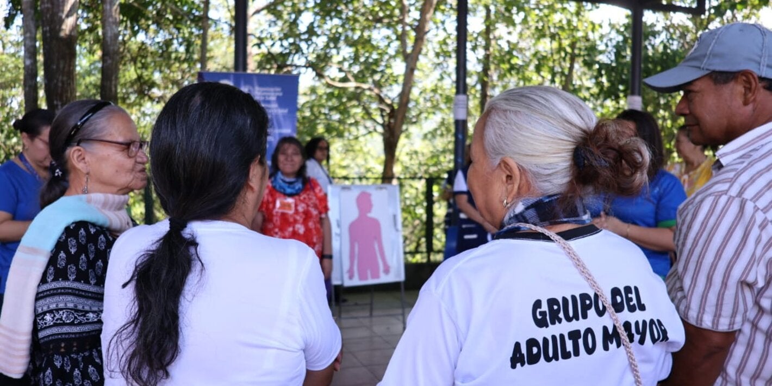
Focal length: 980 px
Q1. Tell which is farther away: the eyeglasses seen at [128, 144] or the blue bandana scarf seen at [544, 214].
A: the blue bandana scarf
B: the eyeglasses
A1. B

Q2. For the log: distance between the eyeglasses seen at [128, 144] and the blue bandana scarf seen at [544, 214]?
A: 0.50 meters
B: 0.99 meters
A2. B

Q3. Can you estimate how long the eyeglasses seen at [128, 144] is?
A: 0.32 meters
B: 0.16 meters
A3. B

